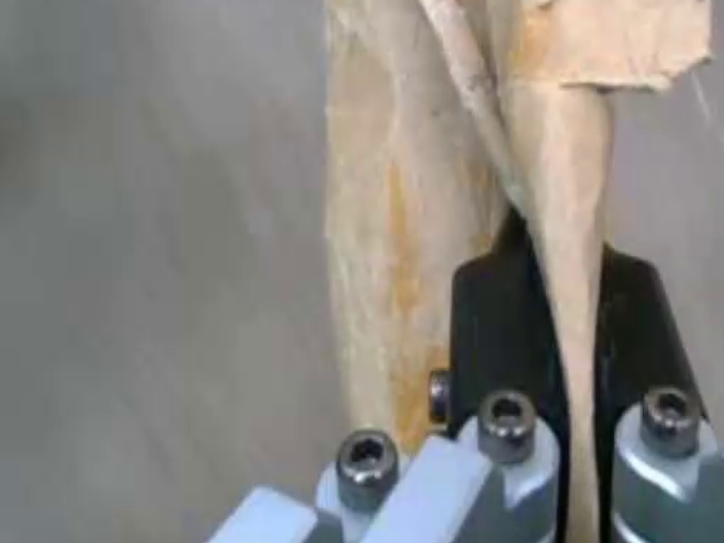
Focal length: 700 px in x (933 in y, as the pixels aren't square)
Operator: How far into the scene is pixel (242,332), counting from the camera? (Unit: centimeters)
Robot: 43 centimeters.
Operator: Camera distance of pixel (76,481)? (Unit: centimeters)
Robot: 40 centimeters.
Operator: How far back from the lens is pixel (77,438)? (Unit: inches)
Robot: 16 inches.
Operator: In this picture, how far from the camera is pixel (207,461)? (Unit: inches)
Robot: 16 inches.
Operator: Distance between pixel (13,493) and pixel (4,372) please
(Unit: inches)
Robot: 2 inches.
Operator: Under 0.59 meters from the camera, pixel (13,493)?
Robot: Yep.
